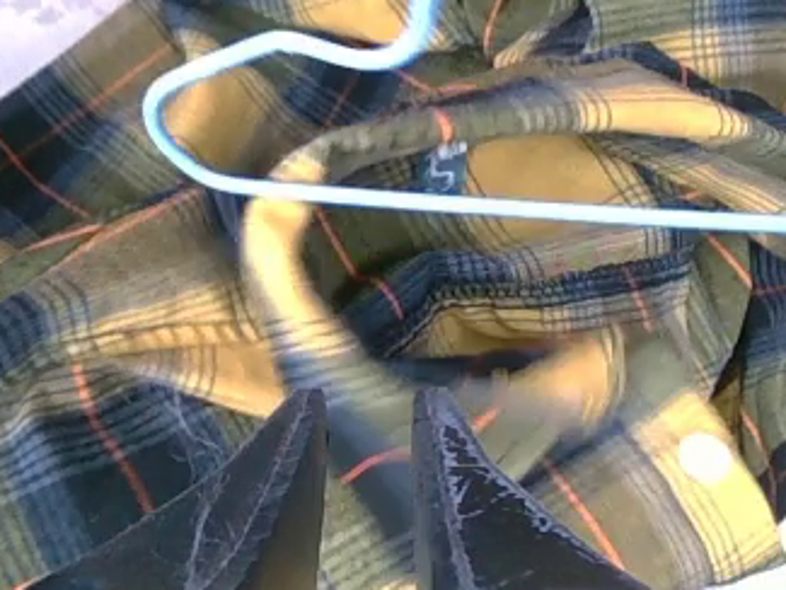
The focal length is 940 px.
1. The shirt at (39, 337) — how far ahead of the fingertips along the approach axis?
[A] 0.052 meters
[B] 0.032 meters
A
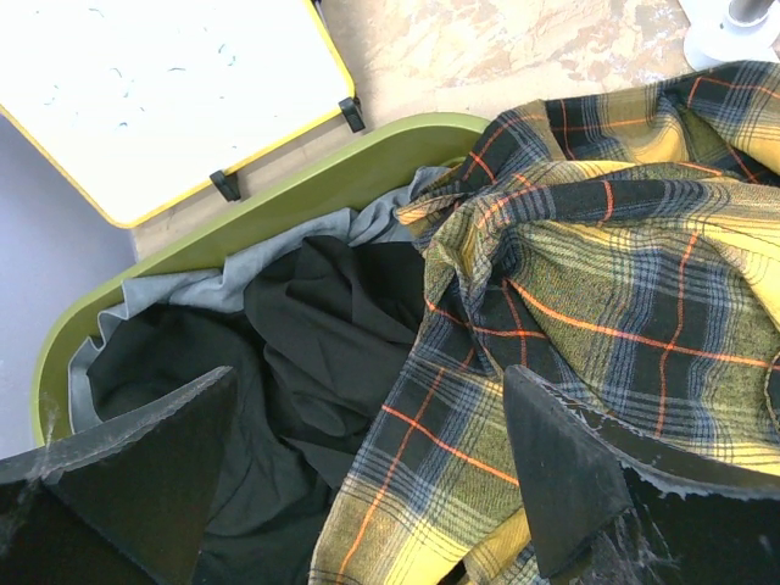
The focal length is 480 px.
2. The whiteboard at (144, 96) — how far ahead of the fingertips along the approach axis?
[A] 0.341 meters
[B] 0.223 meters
A
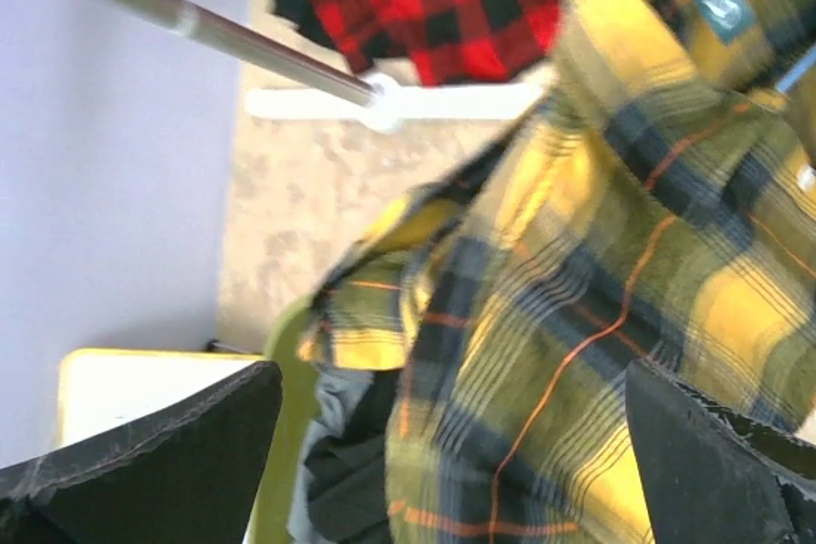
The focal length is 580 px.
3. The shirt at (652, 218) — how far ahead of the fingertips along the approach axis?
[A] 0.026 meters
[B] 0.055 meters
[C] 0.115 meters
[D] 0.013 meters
C
